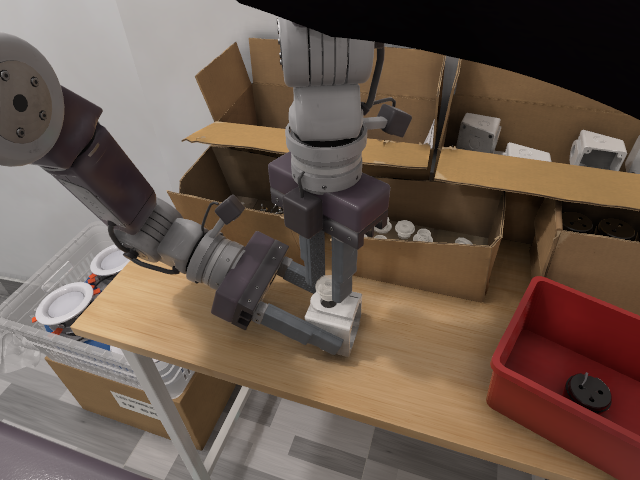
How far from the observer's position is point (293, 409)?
4.190 feet

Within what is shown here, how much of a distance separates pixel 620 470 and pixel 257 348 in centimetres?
39.6

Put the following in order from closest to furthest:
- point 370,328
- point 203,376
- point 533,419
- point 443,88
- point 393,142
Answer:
1. point 533,419
2. point 370,328
3. point 393,142
4. point 443,88
5. point 203,376

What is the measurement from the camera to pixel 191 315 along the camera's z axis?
60.0 centimetres

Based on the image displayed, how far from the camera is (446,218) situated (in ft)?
2.279

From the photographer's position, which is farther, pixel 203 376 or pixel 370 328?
pixel 203 376

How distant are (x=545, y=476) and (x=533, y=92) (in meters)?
0.558

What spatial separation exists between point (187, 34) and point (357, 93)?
23.85 inches

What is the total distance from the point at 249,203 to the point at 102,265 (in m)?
0.580

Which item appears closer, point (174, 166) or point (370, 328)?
point (370, 328)

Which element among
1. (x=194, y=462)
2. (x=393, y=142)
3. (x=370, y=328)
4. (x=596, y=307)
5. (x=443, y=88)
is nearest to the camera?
(x=596, y=307)

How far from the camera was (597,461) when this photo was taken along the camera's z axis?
43.8 centimetres

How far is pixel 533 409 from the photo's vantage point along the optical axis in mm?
447

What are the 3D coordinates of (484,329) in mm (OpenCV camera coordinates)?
(211, 115, 573)

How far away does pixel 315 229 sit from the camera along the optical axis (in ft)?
1.337

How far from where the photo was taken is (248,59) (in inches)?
32.24

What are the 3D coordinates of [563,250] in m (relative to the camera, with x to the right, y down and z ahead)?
(0.289, 0.012, 0.531)

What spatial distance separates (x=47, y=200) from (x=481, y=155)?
114.3 cm

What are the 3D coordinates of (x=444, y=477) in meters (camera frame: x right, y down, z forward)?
(0.315, 0.602, 1.134)

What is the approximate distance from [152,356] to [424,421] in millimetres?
340

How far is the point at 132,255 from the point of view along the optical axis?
0.531 metres

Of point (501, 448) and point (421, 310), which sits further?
point (421, 310)

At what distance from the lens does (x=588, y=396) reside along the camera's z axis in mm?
469
